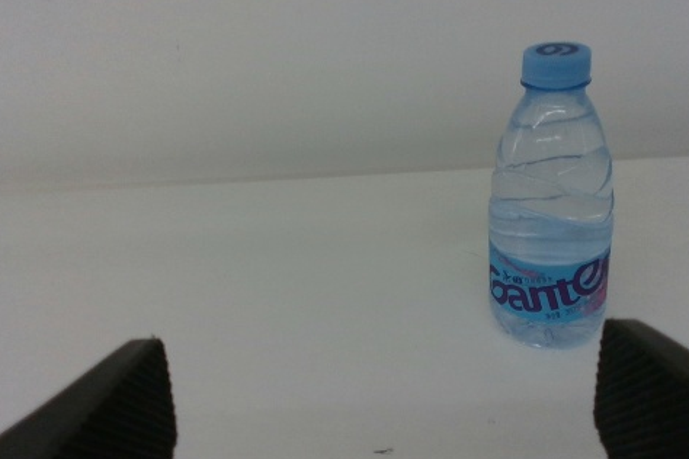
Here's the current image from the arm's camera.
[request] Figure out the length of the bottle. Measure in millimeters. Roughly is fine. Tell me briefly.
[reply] Probably 159 mm.
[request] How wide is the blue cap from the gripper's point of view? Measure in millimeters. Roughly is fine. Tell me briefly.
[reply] Maybe 30 mm.
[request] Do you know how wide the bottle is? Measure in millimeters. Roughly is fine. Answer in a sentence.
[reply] My estimate is 60 mm.
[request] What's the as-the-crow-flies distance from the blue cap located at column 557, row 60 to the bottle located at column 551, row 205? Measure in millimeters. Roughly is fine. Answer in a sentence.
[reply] It's about 70 mm.
